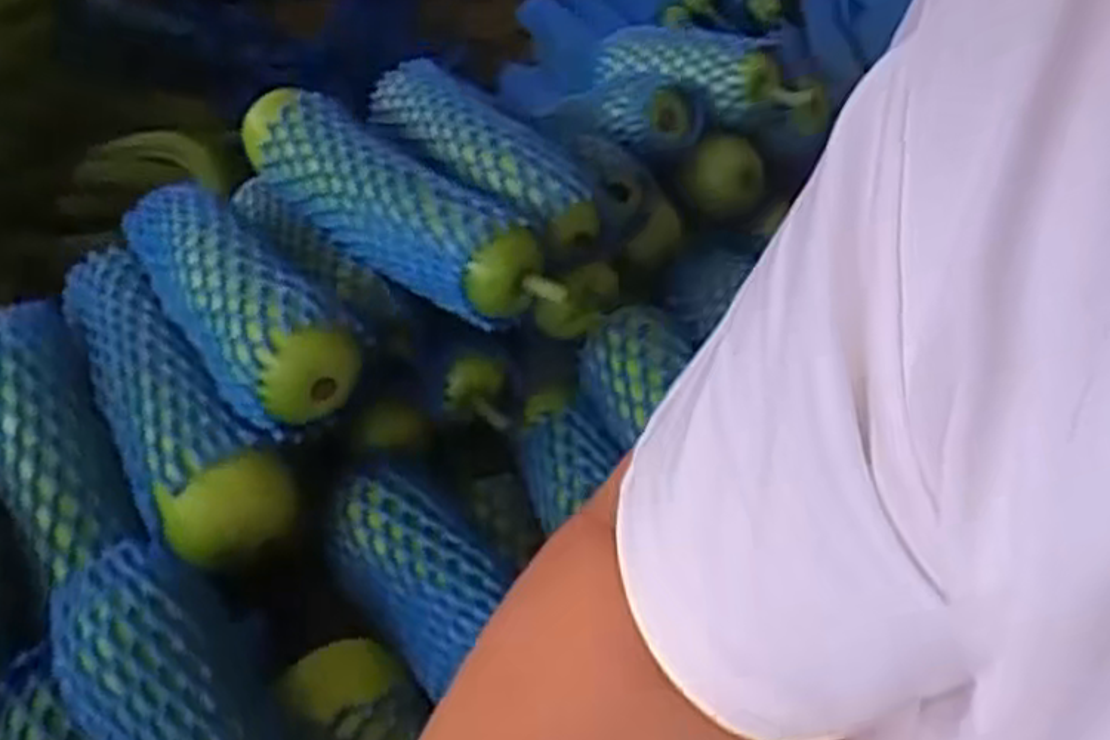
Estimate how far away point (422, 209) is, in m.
0.656
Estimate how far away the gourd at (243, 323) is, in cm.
66.2
